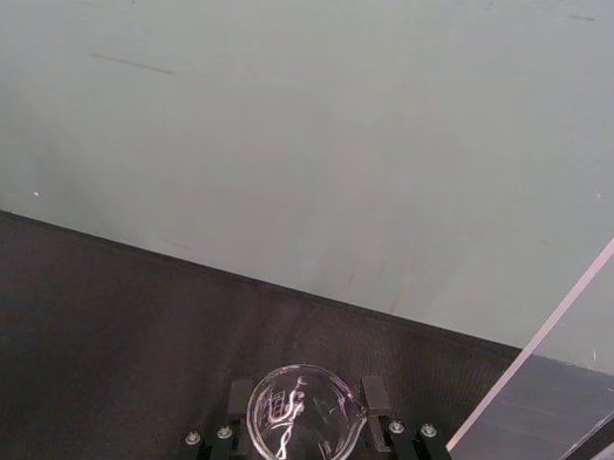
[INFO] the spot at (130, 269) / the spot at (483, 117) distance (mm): 474
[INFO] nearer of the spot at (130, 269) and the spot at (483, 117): spot at (130, 269)
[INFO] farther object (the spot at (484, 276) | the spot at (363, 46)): spot at (484, 276)
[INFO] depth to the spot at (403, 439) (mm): 134
